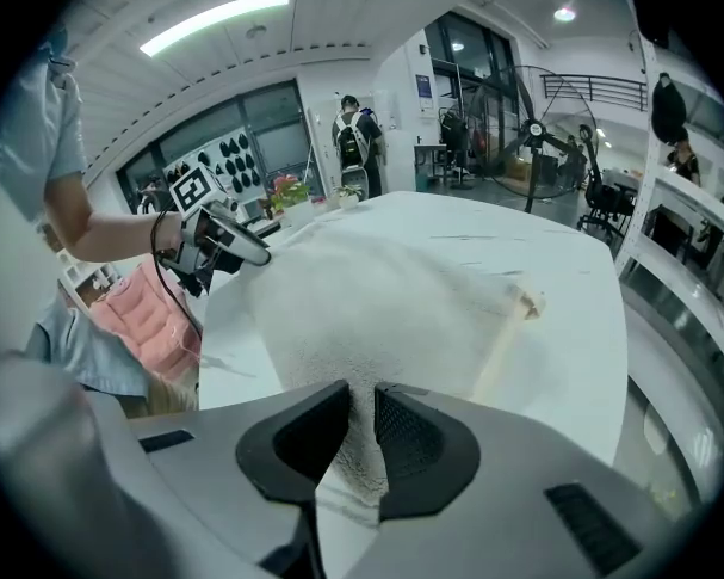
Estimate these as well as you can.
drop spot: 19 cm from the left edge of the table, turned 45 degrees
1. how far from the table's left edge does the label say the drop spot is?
19 cm
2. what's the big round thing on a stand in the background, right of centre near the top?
it's a large black fan with a round wire cage.
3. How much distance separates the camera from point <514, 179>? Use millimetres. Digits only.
3286
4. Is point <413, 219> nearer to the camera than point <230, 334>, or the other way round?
point <230, 334>
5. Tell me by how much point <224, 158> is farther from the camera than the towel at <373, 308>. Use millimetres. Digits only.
1969
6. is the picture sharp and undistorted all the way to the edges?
no, it has a strong fisheye warp with dark corners and some blur near the edges.
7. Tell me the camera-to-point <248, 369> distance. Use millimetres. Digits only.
147
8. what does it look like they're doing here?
it looks like a person is using hand-held grippers to spread out or fold a piece of fabric.
